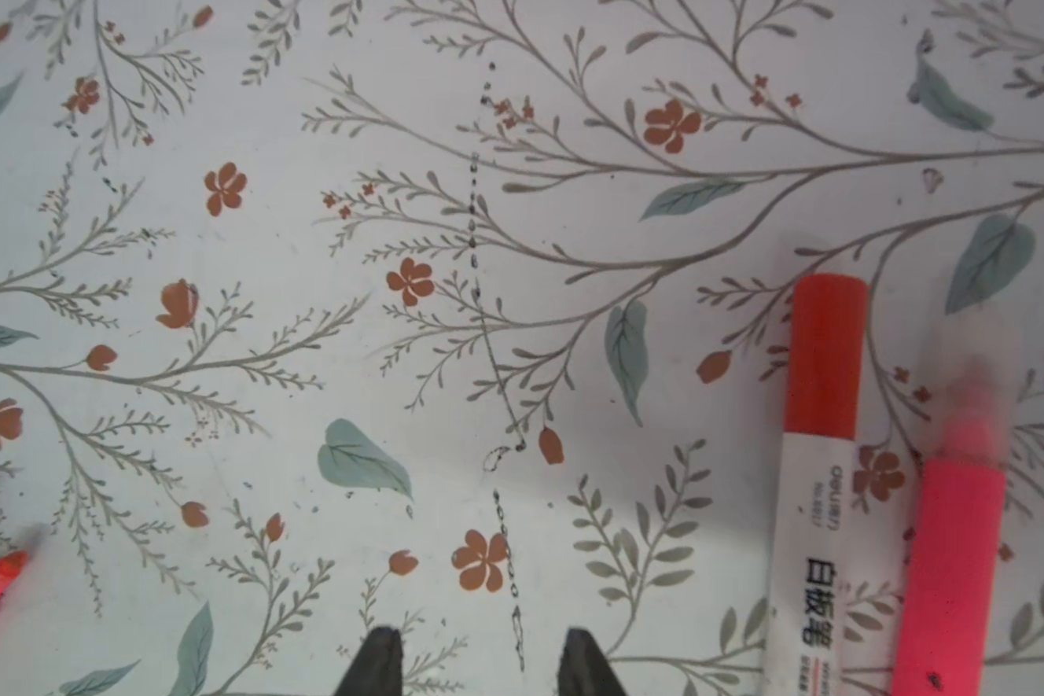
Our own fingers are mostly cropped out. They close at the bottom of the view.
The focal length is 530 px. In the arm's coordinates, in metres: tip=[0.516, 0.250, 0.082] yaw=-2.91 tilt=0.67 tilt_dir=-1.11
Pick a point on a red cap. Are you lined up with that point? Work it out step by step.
Red cap: pixel (826, 358)
Where the gripper would land if lowered straight down: (512, 585)
Error right in the image ≈ 0.082 m
Error up in the image ≈ 0.057 m
Image right, in the arm's axes = (cos(yaw), sin(yaw)) = (cos(-2.91), sin(-2.91)) = (-0.973, -0.230)
Image up, in the arm's axes = (-sin(yaw), cos(yaw)) = (0.230, -0.973)
Move = error right × image right + error up × image up = 0.082 × (-0.973, -0.230) + 0.057 × (0.230, -0.973) = (-0.067, -0.074) m
Goal = tip + move = (0.516, 0.250) + (-0.067, -0.074) = (0.449, 0.176) m
Length of the move = √((-0.067)² + (-0.074)²) = 0.100 m
Lined up (within 0.02 m)? 0.100 ≥ 0.02, so no
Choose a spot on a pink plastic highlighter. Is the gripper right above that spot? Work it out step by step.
Pink plastic highlighter: pixel (948, 594)
Where the gripper would land if lowered straight down: (512, 585)
Error right in the image ≈ 0.105 m
Error up in the image ≈ 0.003 m
Image right, in the arm's axes = (cos(yaw), sin(yaw)) = (cos(-2.91), sin(-2.91)) = (-0.973, -0.230)
Image up, in the arm's axes = (-sin(yaw), cos(yaw)) = (0.230, -0.973)
Move = error right × image right + error up × image up = 0.105 × (-0.973, -0.230) + 0.003 × (0.230, -0.973) = (-0.101, -0.027) m
Goal = tip + move = (0.516, 0.250) + (-0.101, -0.027) = (0.415, 0.223) m
Length of the move = √((-0.101)² + (-0.027)²) = 0.105 m
Lined up (within 0.02 m)? 0.105 ≥ 0.02, so no
